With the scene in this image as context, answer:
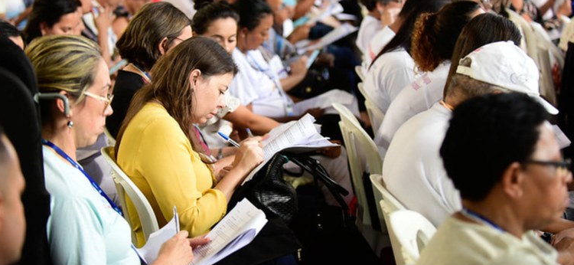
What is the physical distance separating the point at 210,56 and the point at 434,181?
860 millimetres

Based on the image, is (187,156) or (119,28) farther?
(119,28)

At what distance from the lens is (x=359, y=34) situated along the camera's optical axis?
515 cm

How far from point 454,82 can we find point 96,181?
1.57 metres

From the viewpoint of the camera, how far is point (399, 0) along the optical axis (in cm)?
490

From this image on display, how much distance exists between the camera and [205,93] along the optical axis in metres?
2.27

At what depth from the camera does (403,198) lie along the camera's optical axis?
2008 millimetres

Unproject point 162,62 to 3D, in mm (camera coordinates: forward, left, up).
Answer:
(2269, 424, 239)

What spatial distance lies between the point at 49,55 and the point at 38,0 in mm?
2357

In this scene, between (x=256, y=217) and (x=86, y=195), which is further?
(x=256, y=217)

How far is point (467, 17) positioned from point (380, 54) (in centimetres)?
68

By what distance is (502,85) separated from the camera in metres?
2.09

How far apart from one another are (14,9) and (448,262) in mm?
4206

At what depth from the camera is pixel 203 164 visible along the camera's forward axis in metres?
2.28

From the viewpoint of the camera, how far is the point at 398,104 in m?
2.78

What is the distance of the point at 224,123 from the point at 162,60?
1097 mm

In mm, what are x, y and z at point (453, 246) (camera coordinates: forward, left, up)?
(1280, -320, -218)

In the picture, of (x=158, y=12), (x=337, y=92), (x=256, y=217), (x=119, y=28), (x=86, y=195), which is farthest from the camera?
(x=119, y=28)

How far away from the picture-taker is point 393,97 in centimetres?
329

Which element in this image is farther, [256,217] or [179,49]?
[179,49]

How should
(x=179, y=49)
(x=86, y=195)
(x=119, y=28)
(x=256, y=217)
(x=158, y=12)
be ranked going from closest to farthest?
1. (x=86, y=195)
2. (x=256, y=217)
3. (x=179, y=49)
4. (x=158, y=12)
5. (x=119, y=28)

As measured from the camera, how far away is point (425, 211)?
76.1 inches

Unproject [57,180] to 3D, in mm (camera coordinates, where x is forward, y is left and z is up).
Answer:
(1552, 534, -112)
